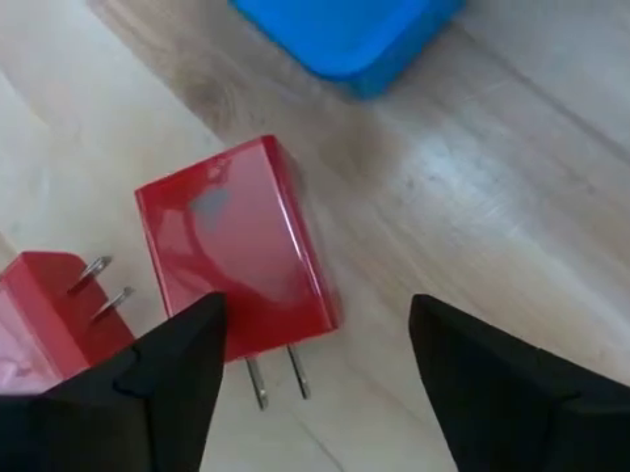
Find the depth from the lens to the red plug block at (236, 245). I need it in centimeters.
10.8 cm

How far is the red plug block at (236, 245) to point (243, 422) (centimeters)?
6.1 cm

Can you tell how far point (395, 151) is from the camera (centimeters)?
13.0 cm

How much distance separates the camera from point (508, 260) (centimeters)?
12.2 cm

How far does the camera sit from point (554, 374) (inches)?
2.7 in

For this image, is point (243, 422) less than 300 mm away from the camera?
Yes

